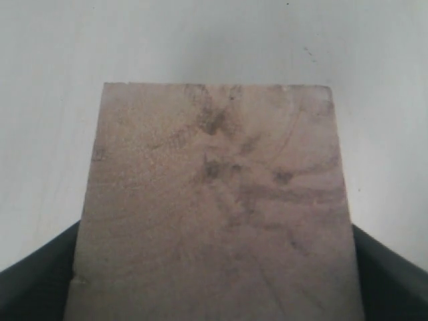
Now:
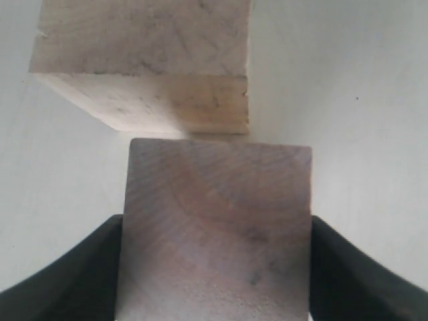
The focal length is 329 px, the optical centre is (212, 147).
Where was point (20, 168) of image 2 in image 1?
out of view
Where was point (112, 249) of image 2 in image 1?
on the gripper
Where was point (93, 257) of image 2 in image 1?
on the gripper
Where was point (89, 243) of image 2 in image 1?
on the gripper
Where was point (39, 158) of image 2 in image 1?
out of view
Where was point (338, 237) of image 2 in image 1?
on the gripper
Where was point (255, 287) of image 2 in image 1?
on the gripper
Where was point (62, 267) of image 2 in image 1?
on the gripper
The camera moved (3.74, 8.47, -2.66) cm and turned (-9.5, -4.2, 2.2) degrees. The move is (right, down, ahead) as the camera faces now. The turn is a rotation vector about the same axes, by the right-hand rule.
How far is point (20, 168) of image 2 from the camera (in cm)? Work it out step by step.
In image 1: out of view, so can't triangulate
Estimated depth ≈ 20.3 cm
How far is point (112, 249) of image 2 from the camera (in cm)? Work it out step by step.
In image 1: it moves with the camera, so can't triangulate
Estimated depth ≈ 9.2 cm
